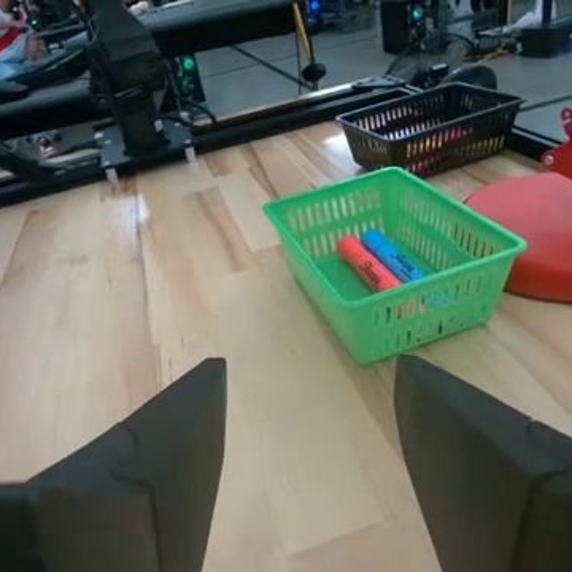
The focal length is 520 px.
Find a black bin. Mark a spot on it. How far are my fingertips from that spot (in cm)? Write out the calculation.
Where the fingertips would meet: at (315, 377), depth ≈ 10.9 cm
Black bin: at (440, 127), depth ≈ 48.2 cm
Forward = object depth − fingertip depth = 48.2 − 10.9 = 37.3 cm
Right of the fingertips ≈ 15.5 cm
Down from the fingertips ≈ -17.1 cm
Total distance = √(forward² + right² + down²) = √(37.3² + 15.5² + (-17.1)²) = 43.9 cm
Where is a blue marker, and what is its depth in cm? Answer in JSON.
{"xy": [377, 245], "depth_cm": 38.3}
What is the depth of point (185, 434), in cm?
6.9
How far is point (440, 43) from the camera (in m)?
5.087
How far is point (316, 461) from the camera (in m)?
0.257
